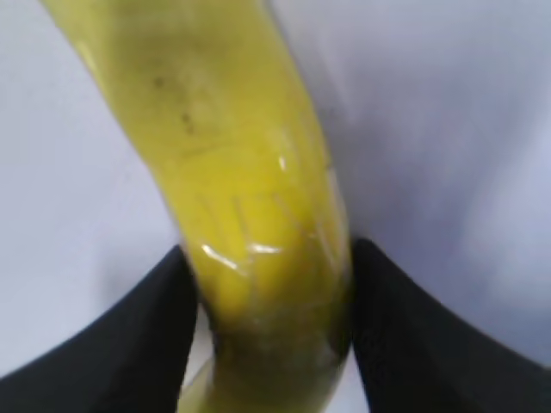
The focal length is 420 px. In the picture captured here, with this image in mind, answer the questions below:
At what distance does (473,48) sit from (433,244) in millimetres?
54

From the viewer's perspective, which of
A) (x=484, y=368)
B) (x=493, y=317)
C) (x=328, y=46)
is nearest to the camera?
(x=484, y=368)

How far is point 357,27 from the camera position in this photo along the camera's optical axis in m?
0.101

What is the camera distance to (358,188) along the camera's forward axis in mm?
117

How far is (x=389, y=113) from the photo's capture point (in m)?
0.108

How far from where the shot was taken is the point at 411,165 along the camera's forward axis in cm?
11.3

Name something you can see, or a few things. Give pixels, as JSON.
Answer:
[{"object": "banana", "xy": [250, 215]}]

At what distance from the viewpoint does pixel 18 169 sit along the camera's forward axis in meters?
0.120

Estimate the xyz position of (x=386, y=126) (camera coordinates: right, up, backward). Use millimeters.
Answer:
(28, 17, -109)

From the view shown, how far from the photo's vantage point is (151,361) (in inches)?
3.26

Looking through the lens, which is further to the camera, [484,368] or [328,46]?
[328,46]

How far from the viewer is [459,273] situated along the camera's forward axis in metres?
0.125

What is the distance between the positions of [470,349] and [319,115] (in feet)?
0.210

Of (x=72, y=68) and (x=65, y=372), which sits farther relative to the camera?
(x=72, y=68)

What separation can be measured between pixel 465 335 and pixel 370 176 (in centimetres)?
5.0

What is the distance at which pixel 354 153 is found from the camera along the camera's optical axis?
113 mm

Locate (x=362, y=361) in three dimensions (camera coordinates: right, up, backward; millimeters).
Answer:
(21, -43, -108)
